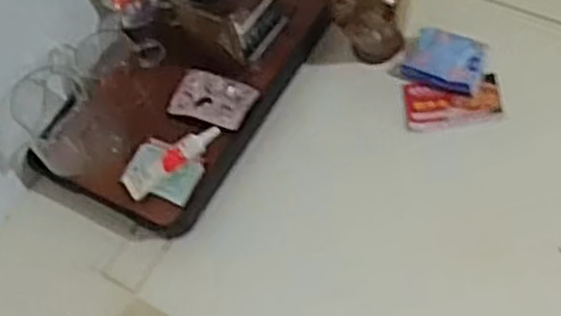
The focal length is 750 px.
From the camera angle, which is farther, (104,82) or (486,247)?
(104,82)

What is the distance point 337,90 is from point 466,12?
19.9 cm

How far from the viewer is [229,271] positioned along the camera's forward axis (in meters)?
0.671

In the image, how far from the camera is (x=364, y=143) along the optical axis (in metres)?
0.700

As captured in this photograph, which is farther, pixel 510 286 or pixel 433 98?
pixel 433 98

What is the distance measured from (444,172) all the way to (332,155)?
0.347 feet

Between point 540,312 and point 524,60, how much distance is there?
32.4 centimetres

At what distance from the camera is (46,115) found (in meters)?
0.731

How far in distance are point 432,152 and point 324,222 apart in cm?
12.1

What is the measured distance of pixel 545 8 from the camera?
2.637ft

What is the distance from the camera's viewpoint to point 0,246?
743 mm

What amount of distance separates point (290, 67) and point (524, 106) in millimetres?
277

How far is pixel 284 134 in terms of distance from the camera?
28.34 inches

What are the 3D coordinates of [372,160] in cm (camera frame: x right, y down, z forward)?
(8.6, 0.2, 69.4)

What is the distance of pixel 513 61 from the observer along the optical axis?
0.823m

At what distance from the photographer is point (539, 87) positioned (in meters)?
0.821

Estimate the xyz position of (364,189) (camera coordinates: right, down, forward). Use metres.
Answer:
(0.078, 0.029, 0.685)

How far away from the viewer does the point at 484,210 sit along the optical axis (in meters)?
0.652

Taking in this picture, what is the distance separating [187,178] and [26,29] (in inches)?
11.10

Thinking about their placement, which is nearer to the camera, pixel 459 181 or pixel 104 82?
pixel 459 181

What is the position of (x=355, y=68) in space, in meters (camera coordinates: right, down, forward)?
(0.075, -0.090, 0.749)
